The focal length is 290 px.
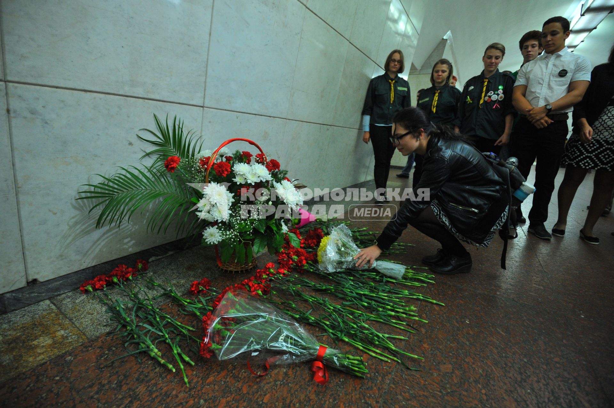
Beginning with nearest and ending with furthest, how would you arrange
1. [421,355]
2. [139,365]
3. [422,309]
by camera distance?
1. [139,365]
2. [421,355]
3. [422,309]

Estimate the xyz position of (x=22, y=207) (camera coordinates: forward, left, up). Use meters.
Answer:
(1.23, 1.19, -0.02)

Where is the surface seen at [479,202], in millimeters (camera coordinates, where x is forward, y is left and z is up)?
(1804, -1064, 8)

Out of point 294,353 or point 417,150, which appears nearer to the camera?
point 294,353

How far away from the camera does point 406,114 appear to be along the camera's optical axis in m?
1.79

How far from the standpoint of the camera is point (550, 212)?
4438mm

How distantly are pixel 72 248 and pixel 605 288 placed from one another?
3265 millimetres

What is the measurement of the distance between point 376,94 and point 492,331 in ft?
9.93

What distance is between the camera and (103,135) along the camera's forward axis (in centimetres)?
141

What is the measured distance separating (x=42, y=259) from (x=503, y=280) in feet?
8.65

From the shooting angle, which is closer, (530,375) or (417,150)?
(530,375)

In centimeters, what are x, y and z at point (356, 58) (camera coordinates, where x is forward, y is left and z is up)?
(355, -60, 176)

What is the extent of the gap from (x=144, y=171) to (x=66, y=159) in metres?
0.37

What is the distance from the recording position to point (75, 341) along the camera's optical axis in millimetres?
1100

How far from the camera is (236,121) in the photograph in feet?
6.96

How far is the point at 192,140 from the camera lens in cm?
185

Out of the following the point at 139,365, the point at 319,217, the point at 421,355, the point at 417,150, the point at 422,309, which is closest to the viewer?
the point at 139,365

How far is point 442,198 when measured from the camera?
1874 mm

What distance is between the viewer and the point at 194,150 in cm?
182

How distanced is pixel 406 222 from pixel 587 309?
45.7 inches

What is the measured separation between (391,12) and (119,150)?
4.13 m

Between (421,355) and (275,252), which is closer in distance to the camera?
(421,355)

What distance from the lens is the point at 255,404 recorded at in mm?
932
